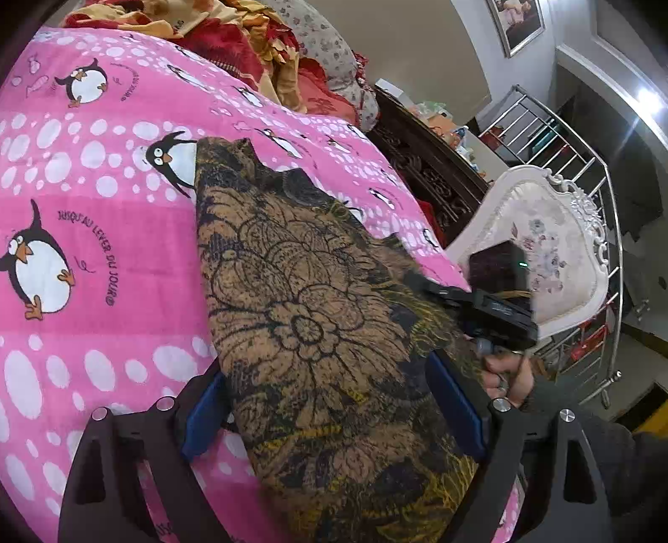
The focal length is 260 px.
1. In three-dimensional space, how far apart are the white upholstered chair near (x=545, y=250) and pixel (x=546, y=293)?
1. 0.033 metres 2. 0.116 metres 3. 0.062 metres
2
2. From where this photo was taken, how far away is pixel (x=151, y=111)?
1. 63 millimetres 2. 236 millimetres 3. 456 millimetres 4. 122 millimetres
4
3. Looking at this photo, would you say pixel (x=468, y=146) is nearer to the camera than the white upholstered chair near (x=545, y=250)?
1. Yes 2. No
2
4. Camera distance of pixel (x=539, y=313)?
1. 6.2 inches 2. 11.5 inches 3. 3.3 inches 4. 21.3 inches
4
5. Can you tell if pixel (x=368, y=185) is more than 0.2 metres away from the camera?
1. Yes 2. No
1
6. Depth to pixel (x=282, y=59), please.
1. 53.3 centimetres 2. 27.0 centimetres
1
